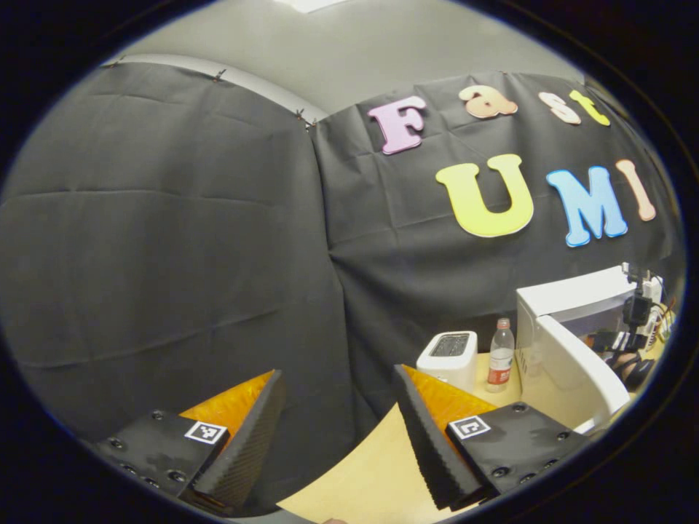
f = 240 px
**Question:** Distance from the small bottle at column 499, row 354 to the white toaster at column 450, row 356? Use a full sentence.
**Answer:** Going straight from the white toaster at column 450, row 356 to the small bottle at column 499, row 354 covers 16.5 centimetres.

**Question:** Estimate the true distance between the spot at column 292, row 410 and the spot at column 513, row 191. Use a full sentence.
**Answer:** The direct distance between the spot at column 292, row 410 and the spot at column 513, row 191 works out to 117.1 centimetres.

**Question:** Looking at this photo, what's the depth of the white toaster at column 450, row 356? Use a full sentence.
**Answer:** The white toaster at column 450, row 356 appears at a camera distance of 47.2 centimetres.

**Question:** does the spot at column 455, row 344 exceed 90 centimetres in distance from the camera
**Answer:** No

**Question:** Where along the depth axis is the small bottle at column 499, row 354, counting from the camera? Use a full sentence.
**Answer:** The small bottle at column 499, row 354 sits 47.8 centimetres from the camera.

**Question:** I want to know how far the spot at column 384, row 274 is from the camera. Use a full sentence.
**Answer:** Measured from the camera, the spot at column 384, row 274 is 90.9 centimetres away.

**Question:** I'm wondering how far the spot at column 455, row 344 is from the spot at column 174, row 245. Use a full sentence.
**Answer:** The distance separating the spot at column 174, row 245 and the spot at column 455, row 344 is roughly 78.1 centimetres.

